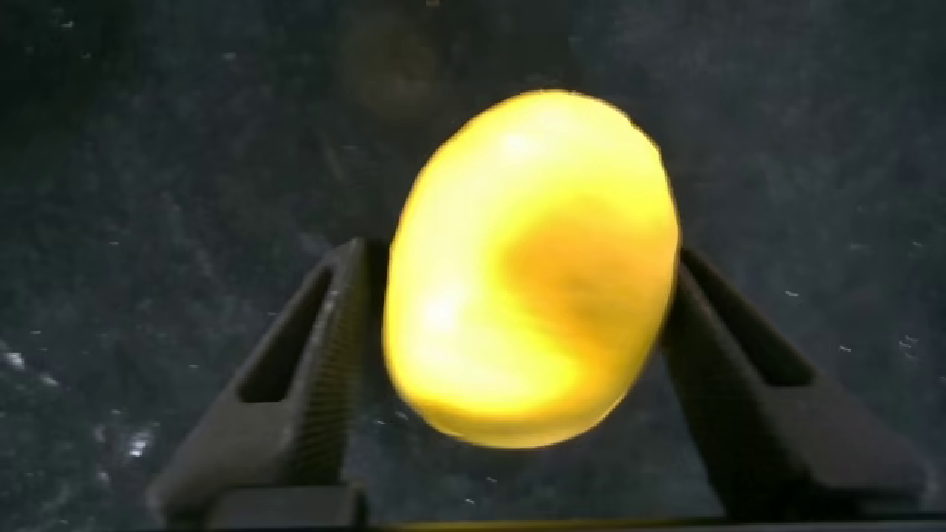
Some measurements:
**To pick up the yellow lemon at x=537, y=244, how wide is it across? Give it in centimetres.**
5.4

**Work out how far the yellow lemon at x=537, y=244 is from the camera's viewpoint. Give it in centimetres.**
8.2

